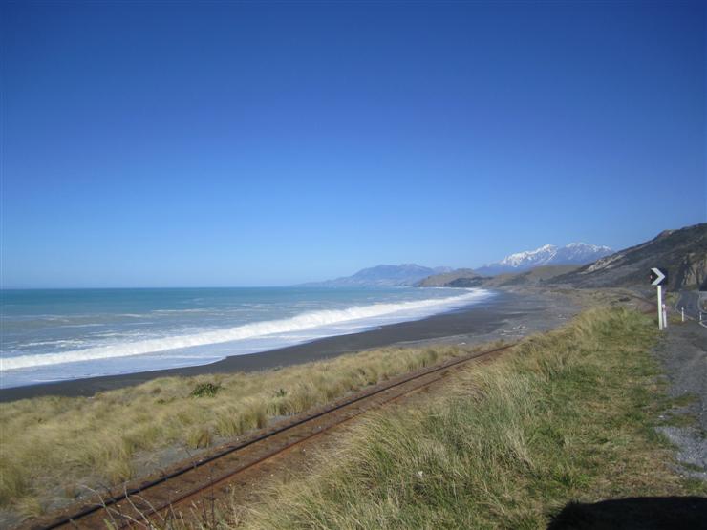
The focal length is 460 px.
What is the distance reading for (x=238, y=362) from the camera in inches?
934

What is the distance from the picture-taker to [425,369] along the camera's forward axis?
1516 centimetres

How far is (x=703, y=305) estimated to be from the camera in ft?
93.2

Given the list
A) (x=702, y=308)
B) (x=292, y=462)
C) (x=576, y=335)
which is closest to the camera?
(x=292, y=462)

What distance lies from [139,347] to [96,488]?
25.4m

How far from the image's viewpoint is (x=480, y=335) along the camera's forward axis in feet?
94.8

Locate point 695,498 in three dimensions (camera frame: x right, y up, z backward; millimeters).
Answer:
(2974, -2038, -3998)

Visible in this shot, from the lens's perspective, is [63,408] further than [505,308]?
No

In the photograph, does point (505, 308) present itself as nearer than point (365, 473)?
No

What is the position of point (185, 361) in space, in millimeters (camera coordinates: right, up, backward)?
(-9215, -5303, -25234)

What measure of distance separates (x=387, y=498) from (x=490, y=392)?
352 cm

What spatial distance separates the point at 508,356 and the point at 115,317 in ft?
168

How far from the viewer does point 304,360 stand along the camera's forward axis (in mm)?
23156

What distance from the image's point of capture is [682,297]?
125ft

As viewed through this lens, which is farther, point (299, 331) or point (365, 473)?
point (299, 331)

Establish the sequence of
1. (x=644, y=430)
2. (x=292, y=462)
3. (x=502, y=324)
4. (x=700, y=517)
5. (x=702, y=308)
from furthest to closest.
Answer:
(x=502, y=324)
(x=702, y=308)
(x=292, y=462)
(x=644, y=430)
(x=700, y=517)

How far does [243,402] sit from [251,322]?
3465cm

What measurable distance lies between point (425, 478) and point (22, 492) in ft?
20.9

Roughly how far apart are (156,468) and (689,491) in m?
7.38

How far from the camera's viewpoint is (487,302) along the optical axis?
71188mm

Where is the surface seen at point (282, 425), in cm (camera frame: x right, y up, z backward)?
(-143, -321, -920)

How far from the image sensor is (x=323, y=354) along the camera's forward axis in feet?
81.1

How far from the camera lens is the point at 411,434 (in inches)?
214
